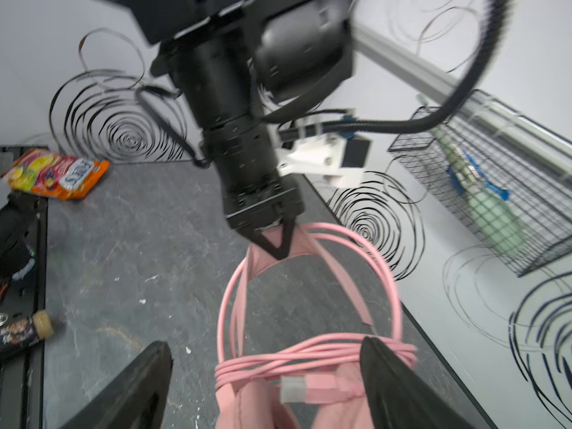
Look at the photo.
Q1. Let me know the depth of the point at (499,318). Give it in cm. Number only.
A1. 54

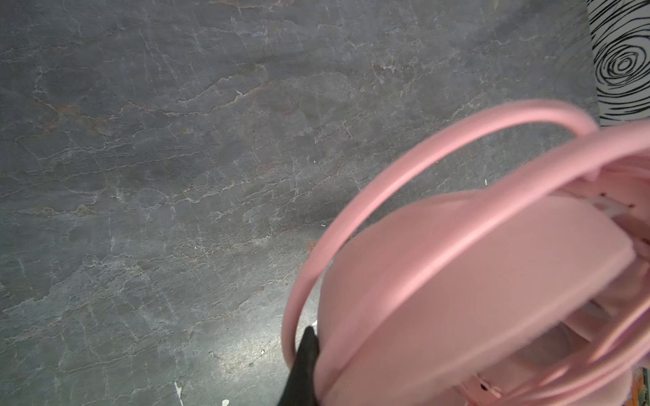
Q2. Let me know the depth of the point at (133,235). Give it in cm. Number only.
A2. 21

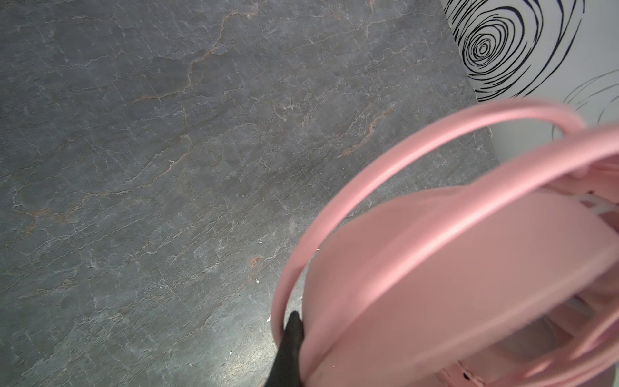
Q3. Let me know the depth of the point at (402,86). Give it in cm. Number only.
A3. 47

